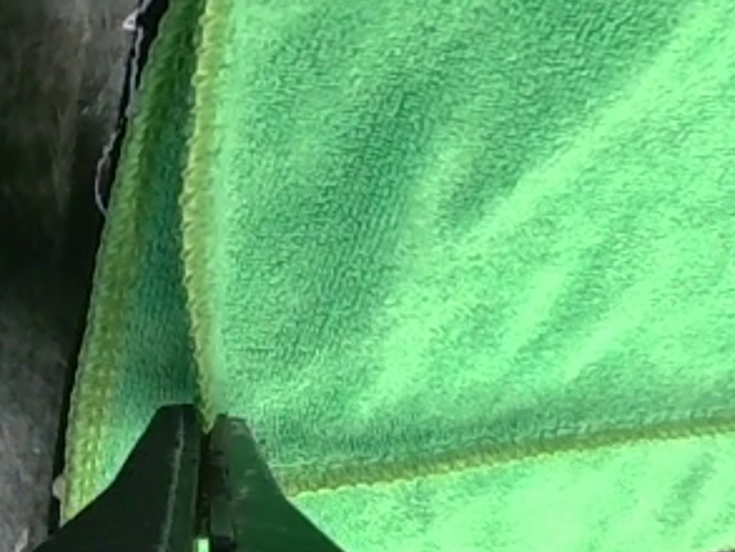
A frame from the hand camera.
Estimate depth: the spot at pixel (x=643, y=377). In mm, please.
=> 208 millimetres, roughly.
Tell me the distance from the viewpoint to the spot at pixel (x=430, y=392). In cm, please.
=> 17.9 centimetres or so.
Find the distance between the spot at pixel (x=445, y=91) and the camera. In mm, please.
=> Somewhere near 144 millimetres.
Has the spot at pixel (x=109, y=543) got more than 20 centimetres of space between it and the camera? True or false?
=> false
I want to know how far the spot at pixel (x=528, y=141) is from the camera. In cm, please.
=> 15.7 centimetres, roughly.
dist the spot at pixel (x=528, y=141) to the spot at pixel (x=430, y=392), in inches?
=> Approximately 1.9 inches.
